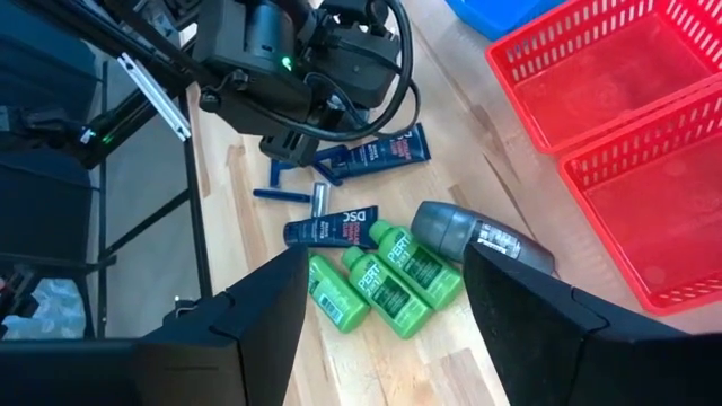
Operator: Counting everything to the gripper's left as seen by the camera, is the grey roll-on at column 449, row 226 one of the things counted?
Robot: No
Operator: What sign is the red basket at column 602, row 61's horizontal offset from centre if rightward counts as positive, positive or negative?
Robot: Positive
